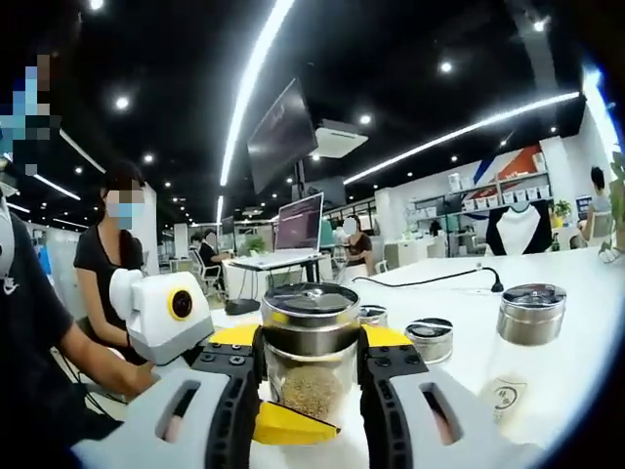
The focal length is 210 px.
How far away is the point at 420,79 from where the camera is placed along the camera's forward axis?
1.917 meters

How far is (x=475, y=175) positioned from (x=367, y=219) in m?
3.353

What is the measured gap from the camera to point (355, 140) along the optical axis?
309.3 cm

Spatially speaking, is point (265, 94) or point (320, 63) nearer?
point (320, 63)

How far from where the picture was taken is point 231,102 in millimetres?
2241

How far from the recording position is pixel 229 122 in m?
2.678

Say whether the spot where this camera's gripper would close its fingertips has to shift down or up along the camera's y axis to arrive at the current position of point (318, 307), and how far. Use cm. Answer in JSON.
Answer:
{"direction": "up", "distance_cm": 2.2}

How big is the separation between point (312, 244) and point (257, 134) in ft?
2.266

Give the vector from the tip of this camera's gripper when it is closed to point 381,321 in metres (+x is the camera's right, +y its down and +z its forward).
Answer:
(0.061, 0.034, 0.062)

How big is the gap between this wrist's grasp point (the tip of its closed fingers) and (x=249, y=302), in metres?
0.446

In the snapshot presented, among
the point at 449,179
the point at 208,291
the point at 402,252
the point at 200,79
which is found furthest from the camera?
the point at 449,179

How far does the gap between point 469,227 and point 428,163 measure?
1977 millimetres

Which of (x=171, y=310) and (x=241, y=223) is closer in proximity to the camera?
(x=171, y=310)

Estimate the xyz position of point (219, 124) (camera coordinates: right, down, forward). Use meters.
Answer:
(-1.434, -1.724, 2.675)

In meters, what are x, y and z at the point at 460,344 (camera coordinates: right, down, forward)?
(0.213, 0.157, 0.204)

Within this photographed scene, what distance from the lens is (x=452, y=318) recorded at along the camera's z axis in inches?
11.53

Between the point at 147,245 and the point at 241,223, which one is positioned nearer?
the point at 147,245

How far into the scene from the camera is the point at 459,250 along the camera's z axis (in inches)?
150.29

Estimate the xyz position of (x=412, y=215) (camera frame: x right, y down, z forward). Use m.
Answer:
(2.708, -0.505, 4.999)

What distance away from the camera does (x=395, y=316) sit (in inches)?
14.70

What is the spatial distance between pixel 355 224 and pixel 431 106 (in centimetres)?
248.9

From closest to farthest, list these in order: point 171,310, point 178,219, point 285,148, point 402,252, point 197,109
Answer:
point 171,310
point 285,148
point 197,109
point 402,252
point 178,219

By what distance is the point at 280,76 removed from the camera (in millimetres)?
1997

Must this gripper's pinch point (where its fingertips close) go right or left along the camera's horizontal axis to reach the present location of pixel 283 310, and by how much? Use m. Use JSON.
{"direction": "left", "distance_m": 0.023}

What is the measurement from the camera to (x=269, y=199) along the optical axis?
213.09 inches

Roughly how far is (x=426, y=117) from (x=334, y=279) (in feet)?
10.423

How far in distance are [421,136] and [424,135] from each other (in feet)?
0.232
